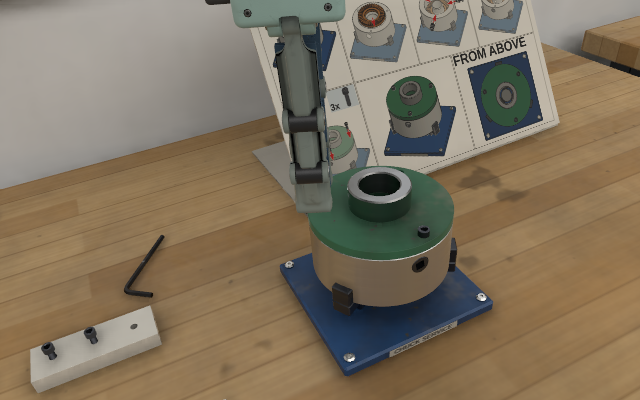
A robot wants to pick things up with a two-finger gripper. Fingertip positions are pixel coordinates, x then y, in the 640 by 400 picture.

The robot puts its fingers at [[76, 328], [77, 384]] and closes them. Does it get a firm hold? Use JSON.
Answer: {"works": true}

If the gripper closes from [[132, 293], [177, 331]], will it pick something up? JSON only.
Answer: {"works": false, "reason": "slips"}

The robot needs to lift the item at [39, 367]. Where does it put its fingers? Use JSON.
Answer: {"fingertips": [[69, 328], [107, 376]]}

